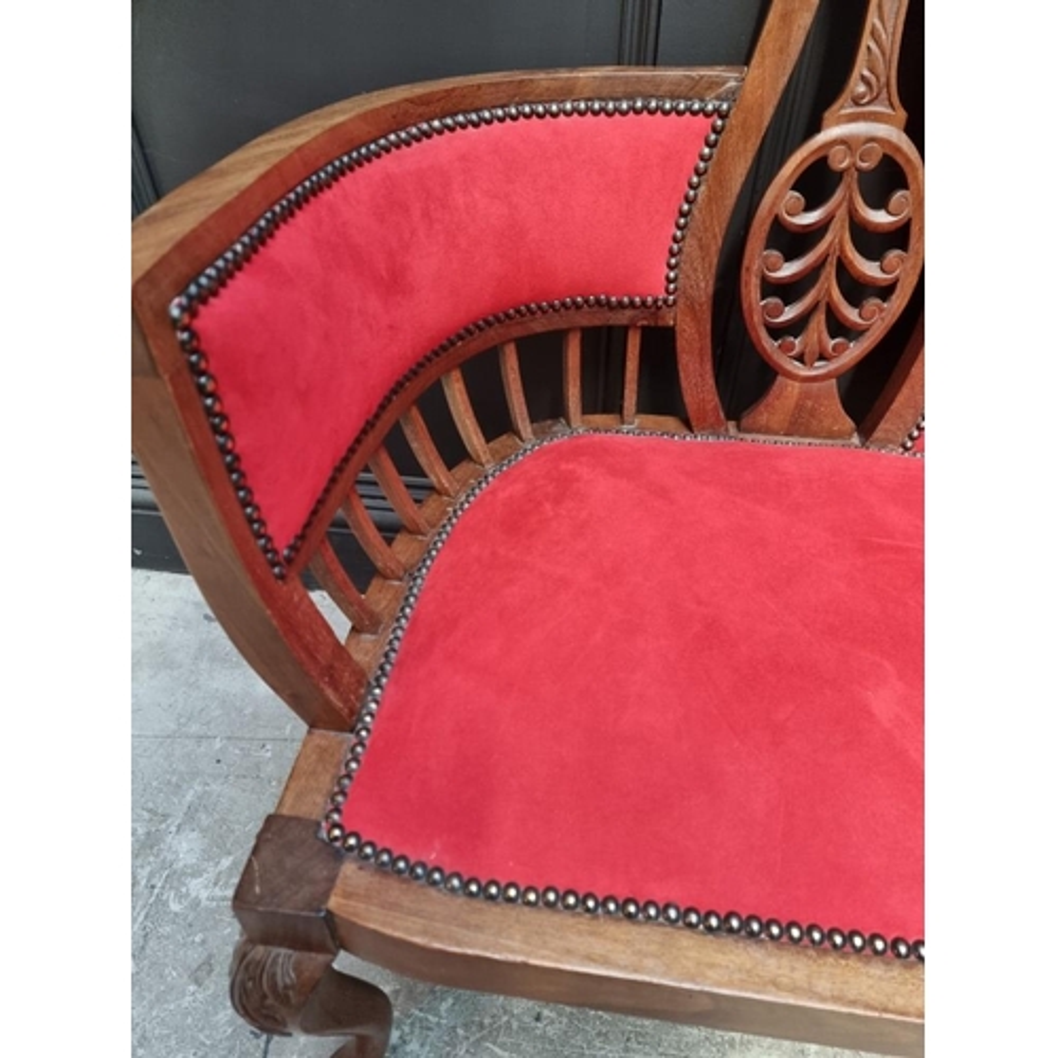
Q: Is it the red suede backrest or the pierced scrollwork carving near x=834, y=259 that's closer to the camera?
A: The red suede backrest is nearer.
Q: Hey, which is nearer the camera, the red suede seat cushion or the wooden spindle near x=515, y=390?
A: The red suede seat cushion is closer.
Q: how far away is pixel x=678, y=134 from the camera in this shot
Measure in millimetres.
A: Around 899mm.
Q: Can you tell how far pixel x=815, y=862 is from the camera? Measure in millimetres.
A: 705mm.
